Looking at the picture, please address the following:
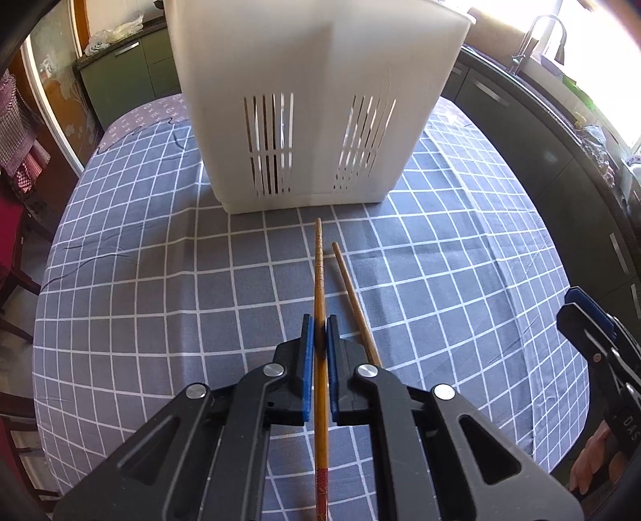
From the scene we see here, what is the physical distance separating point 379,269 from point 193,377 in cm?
14.1

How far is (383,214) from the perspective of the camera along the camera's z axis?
189 millimetres

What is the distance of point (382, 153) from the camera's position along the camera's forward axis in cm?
14.0

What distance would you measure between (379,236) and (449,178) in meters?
0.122

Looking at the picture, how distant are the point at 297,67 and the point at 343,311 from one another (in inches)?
5.38

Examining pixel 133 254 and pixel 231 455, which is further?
pixel 133 254

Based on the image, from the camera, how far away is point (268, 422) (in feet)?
0.214

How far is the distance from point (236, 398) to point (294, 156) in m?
0.124

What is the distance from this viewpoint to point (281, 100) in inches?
3.84

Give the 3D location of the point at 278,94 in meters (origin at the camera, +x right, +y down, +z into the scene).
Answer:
(-0.019, -0.078, 0.094)

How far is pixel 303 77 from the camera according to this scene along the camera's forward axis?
8.7 cm

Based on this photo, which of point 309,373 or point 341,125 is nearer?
point 309,373

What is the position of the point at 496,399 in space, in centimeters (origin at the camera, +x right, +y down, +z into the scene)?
(13.6, 10.4, 12.9)

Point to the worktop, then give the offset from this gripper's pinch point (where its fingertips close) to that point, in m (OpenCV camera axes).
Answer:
[160, 281], offset (-0.110, -0.022, 0.017)

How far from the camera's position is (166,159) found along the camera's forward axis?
20.0 cm

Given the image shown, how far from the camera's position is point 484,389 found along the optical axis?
0.133 metres

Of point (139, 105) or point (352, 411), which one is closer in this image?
point (352, 411)

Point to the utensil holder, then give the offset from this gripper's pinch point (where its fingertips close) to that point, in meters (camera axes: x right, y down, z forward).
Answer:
(313,100), offset (-0.002, -0.112, -0.031)

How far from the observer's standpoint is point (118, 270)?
14.5 cm
